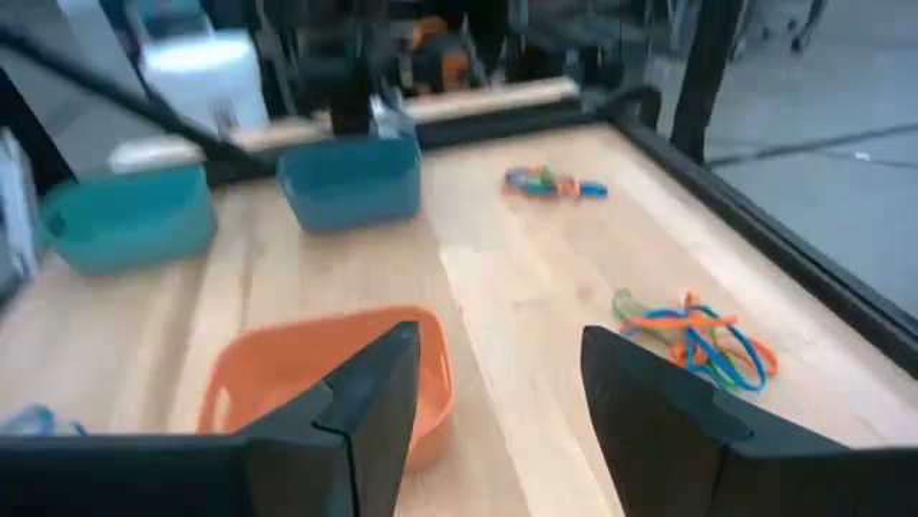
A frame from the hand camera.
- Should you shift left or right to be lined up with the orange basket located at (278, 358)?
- Left.
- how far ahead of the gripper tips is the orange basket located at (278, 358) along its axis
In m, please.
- 0.197 meters.
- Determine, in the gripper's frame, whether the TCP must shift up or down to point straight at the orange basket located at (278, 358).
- Down.
